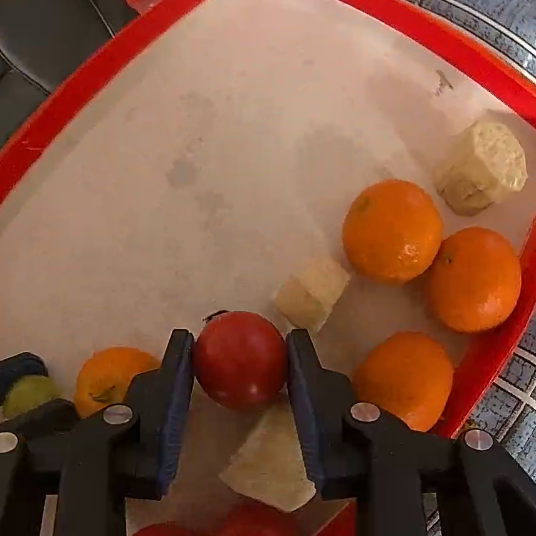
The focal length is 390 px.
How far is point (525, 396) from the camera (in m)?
0.108
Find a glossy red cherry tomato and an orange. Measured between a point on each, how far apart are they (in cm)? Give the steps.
Glossy red cherry tomato: at (238, 358), depth ≈ 10.6 cm
Orange: at (391, 231), depth ≈ 11.3 cm
Offset across the image ≈ 6.0 cm
Depth offset = 11.3 − 10.6 = 0.7 cm
Distance = √(offset across the image² + depth offset²) = √(6.0² + 0.7²) = 6.0 cm
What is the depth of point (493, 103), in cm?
14.2
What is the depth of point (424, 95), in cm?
15.7
